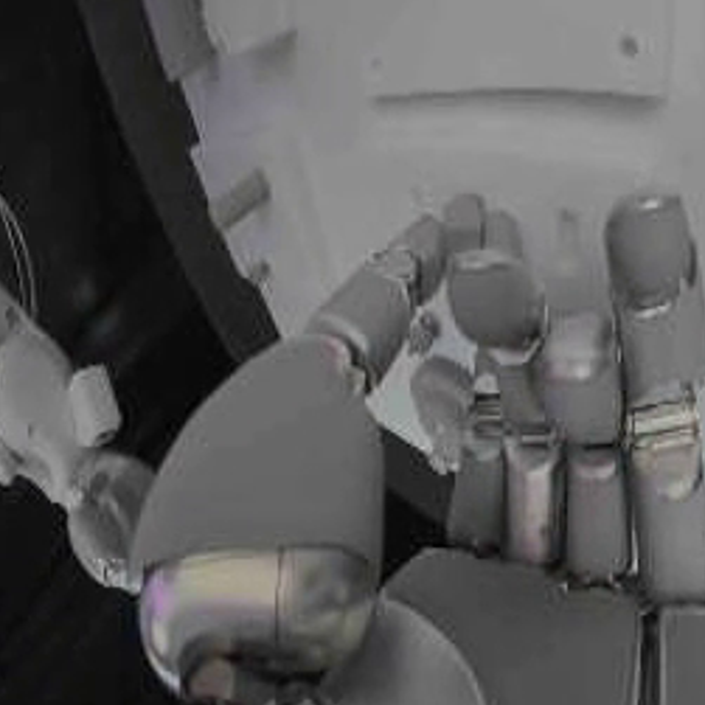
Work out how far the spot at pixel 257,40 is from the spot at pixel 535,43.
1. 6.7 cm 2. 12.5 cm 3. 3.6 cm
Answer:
2
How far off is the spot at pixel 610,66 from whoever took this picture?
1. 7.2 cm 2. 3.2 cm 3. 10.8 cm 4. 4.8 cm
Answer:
1
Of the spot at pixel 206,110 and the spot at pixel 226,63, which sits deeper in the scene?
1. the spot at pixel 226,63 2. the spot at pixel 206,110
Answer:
2
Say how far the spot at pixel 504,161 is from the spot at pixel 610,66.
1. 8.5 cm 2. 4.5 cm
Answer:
2
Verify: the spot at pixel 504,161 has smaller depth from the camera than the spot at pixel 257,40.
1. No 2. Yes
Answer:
2
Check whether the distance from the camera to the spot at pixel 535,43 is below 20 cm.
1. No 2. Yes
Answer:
2
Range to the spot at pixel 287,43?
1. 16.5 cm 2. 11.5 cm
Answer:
1
